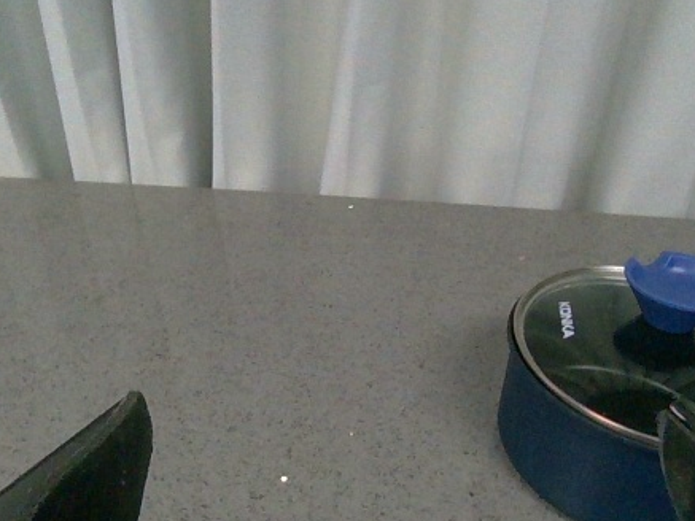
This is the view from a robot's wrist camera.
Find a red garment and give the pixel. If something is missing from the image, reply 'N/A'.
N/A
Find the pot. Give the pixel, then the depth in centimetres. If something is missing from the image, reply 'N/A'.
(581, 443), 33.3 centimeters
